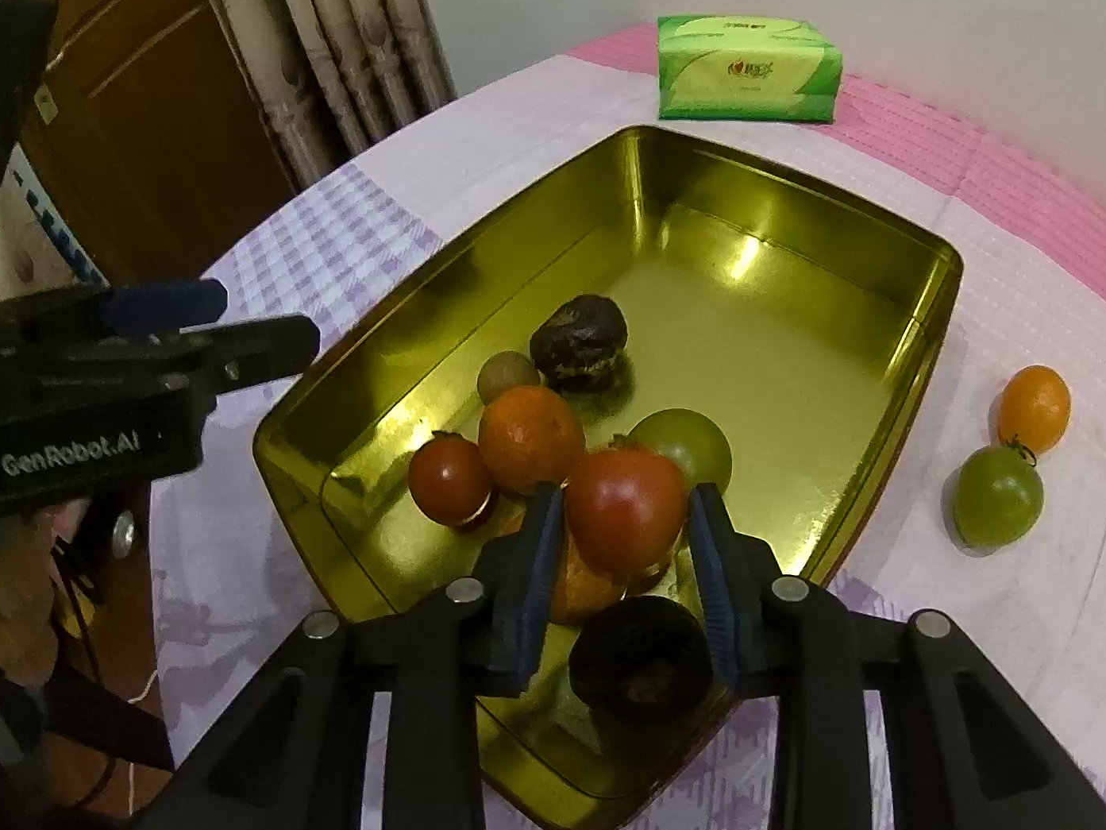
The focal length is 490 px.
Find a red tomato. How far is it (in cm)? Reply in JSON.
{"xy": [626, 507], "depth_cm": 10.5}
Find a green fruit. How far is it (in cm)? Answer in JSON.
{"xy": [996, 494], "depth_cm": 12.3}
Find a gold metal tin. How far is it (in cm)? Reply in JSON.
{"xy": [786, 340], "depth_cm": 19.8}
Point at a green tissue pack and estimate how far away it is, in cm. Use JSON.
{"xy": [747, 67], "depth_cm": 28.2}
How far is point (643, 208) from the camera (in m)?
0.257
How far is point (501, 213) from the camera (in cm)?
19.7
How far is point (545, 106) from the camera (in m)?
0.361
